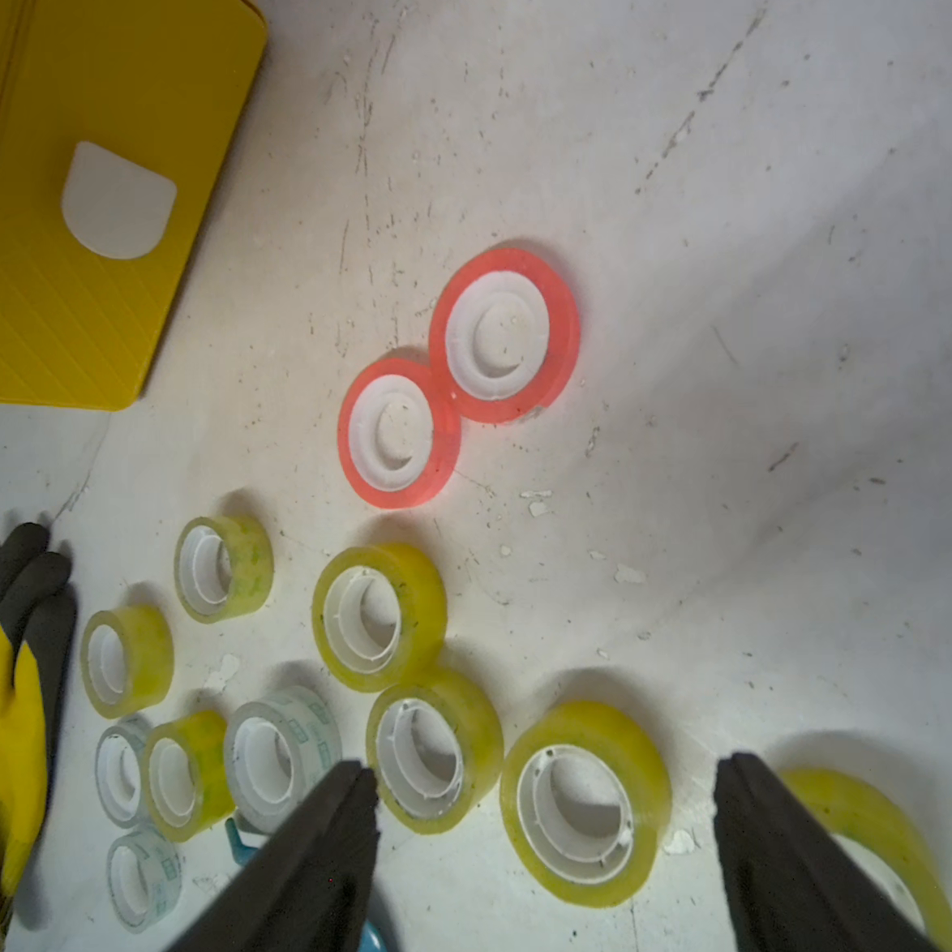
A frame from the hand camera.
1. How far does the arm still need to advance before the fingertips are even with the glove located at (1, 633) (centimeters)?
16.4 cm
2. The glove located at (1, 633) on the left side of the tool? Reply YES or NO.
YES
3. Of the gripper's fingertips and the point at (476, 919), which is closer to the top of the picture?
the gripper's fingertips
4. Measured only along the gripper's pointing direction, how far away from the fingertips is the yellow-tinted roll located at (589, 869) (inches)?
1.2 in
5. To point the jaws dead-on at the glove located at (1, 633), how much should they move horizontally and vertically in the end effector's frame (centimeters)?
left 29.5 cm; down 11.7 cm
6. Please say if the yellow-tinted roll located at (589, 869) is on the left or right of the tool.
right
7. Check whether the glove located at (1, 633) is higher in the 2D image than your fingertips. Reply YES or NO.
YES
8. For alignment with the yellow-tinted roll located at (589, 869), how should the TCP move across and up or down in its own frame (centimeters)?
right 1.3 cm; down 7.7 cm
